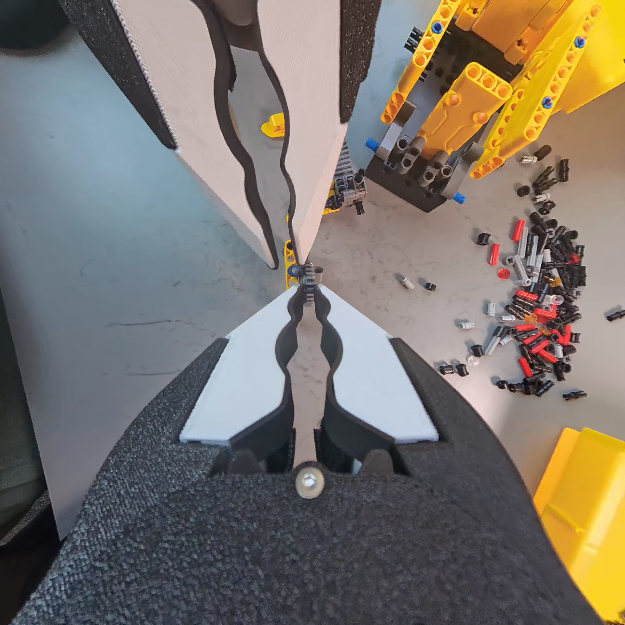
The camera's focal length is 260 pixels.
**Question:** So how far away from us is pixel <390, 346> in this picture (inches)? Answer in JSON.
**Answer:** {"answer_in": 3.6}

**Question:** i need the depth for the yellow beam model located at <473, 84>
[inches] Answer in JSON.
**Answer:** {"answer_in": 4.5}

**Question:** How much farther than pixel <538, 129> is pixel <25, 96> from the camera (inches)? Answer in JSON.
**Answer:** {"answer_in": 1.8}

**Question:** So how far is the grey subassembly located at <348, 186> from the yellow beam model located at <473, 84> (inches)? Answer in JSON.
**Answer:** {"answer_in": 3.1}

